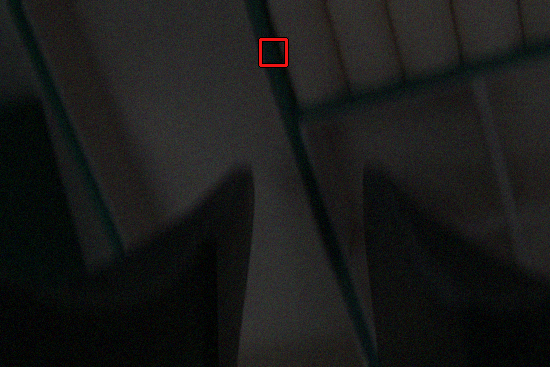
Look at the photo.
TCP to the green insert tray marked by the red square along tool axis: 19 millimetres
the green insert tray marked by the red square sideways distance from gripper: 8 millimetres to the left
